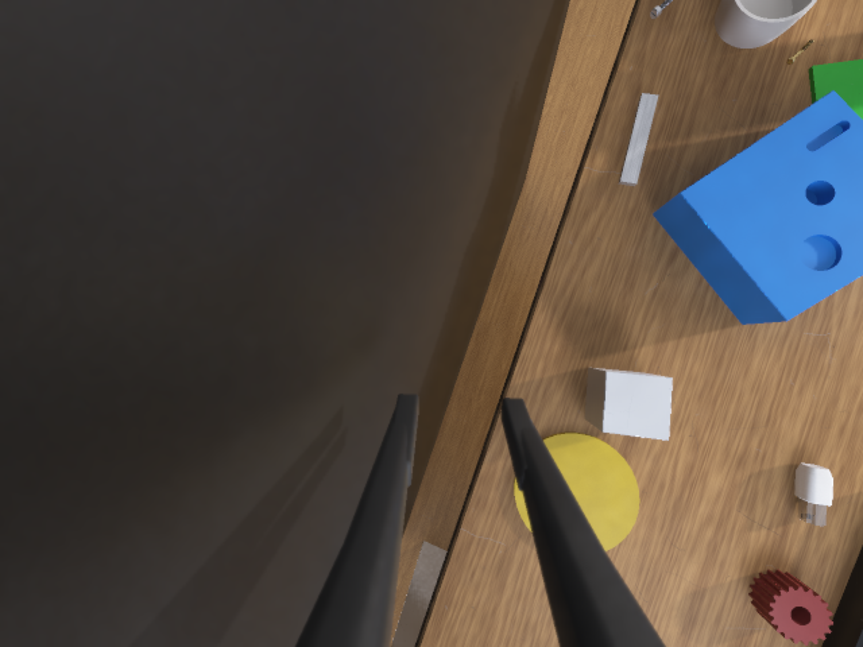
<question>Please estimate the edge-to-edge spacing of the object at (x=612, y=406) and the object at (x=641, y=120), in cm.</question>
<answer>15.2</answer>
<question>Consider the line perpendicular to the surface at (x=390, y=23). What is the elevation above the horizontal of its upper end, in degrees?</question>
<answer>0</answer>
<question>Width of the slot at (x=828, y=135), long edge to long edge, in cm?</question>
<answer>0.7</answer>
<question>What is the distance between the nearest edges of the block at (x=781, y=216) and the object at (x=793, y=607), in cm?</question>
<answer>18.0</answer>
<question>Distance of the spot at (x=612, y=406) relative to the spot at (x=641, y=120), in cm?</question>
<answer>23.3</answer>
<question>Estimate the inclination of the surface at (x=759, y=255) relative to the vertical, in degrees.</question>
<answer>90</answer>
